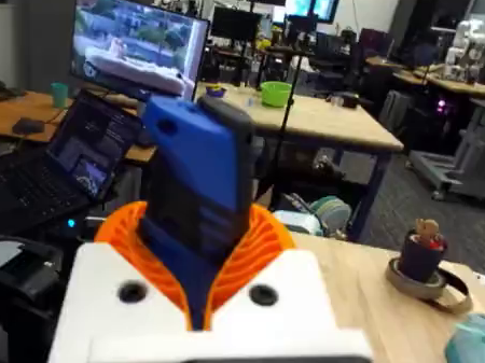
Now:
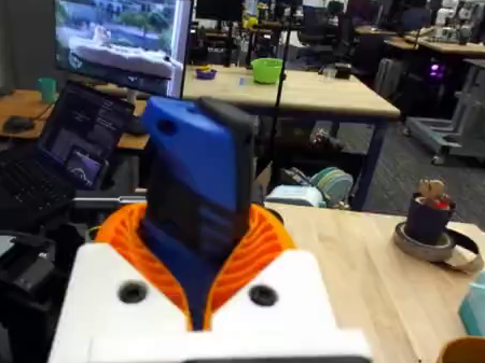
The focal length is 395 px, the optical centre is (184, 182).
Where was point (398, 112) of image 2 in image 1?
[401, 145]
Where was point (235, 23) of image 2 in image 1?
[248, 43]
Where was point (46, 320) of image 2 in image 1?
[47, 326]
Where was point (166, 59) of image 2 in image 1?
[178, 77]
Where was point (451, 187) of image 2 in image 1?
[448, 225]
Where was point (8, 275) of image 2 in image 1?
[14, 280]
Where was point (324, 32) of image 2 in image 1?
[335, 60]
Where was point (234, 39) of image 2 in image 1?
[246, 59]
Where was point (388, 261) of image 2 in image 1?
[379, 295]
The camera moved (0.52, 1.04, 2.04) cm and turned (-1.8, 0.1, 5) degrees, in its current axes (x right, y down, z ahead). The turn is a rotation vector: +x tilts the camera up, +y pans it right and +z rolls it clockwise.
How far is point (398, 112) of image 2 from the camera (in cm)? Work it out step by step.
Match in image 1: (401, 145)
Lens distortion: small
Corrected for the turn = (401, 145) rotated by (1.8, -0.1, -5) degrees = (396, 114)
Disparity in x = 396 - 398 = -2 px, too small to triangulate
Estimated depth: about 210.4 cm
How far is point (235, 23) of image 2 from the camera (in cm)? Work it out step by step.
Match in image 1: (248, 43)
Lens distortion: small
Corrected for the turn = (248, 43) rotated by (1.8, -0.1, -5) degrees = (235, 24)
Disparity in y = 24 - 23 = 1 px, too small to triangulate
Estimated depth: about 500.7 cm
